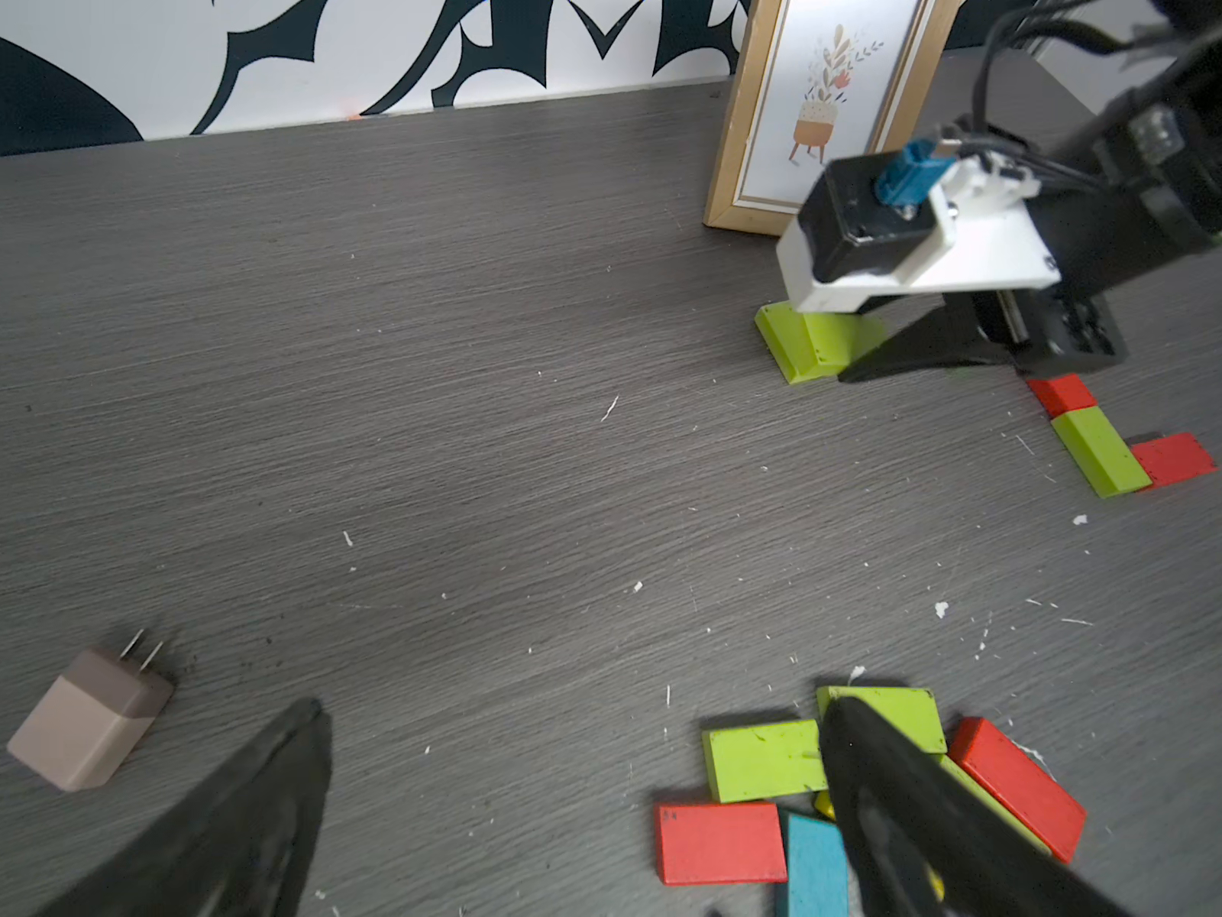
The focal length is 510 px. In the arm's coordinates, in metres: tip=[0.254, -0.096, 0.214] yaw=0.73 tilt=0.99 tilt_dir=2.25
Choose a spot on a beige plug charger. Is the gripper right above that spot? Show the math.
Beige plug charger: at (103, 701)
Spot straight below the gripper: (537, 745)
Gap right in the picture ~ -0.203 m
Gap up in the picture ~ 0.017 m
Picture right, in the arm's axes = (cos(yaw), sin(yaw)) = (cos(0.73), sin(0.73)) = (0.745, 0.667)
Picture up, in the arm's axes = (-sin(yaw), cos(yaw)) = (-0.667, 0.745)
Move = gap right * picture right + gap up * picture up = -0.203 * (0.745, 0.667) + 0.017 * (-0.667, 0.745) = (-0.163, -0.123) m
Goal = tip + move = (0.254, -0.096) + (-0.163, -0.123) = (0.091, -0.219) m
Distance to move = sqrt((-0.163)**2 + (-0.123)**2) = 0.204 m
Lined up (within 0.02 m)? 0.204 >= 0.02, so no
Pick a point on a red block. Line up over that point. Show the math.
Red block: at (719, 845)
Spot straight below the gripper: (537, 745)
Gap right in the picture ~ 0.086 m
Gap up in the picture ~ -0.039 m
Picture right, in the arm's axes = (cos(yaw), sin(yaw)) = (cos(0.73), sin(0.73)) = (0.745, 0.667)
Picture up, in the arm's axes = (-sin(yaw), cos(yaw)) = (-0.667, 0.745)
Move = gap right * picture right + gap up * picture up = 0.086 * (0.745, 0.667) + (-0.039) * (-0.667, 0.745) = (0.090, 0.028) m
Goal = tip + move = (0.254, -0.096) + (0.090, 0.028) = (0.344, -0.068) m
Distance to move = sqrt(0.090**2 + 0.028**2) = 0.094 m
Lined up to begin with (within 0.02 m)? 0.094 >= 0.02, so no
